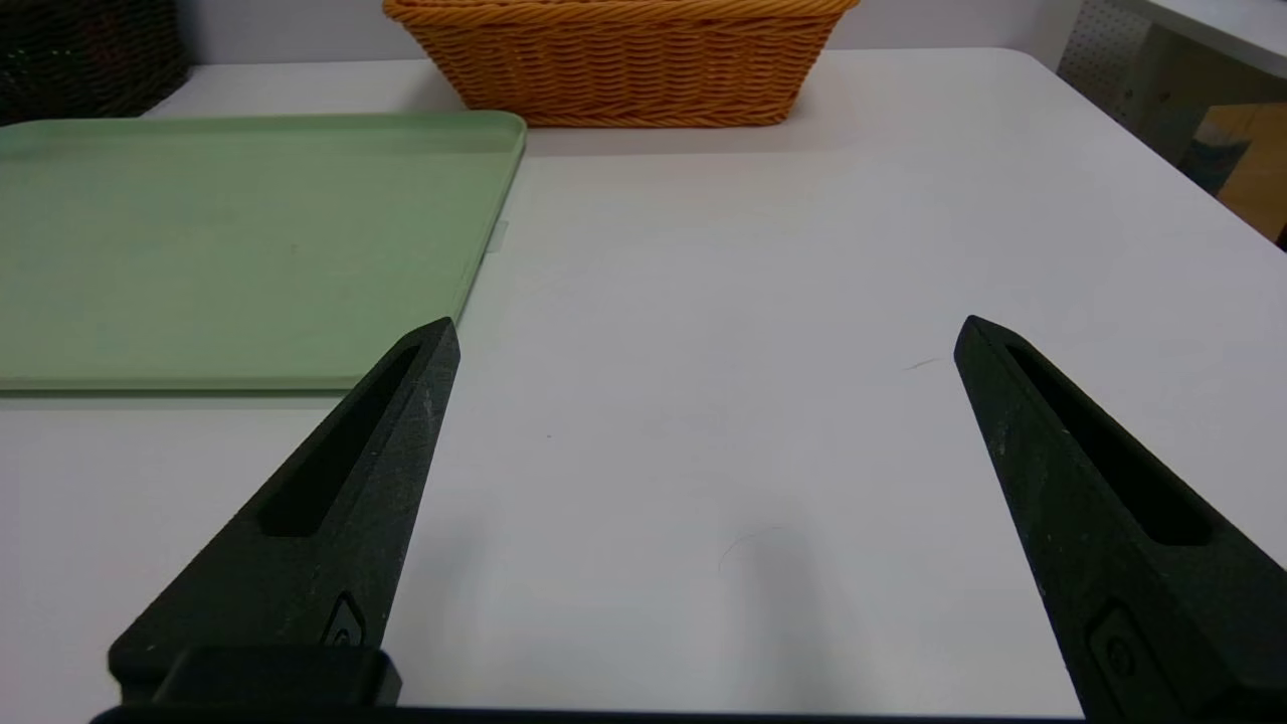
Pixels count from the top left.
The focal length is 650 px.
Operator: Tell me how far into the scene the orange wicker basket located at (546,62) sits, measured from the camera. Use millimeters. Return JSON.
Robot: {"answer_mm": 412}
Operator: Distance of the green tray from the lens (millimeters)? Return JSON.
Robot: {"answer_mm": 343}
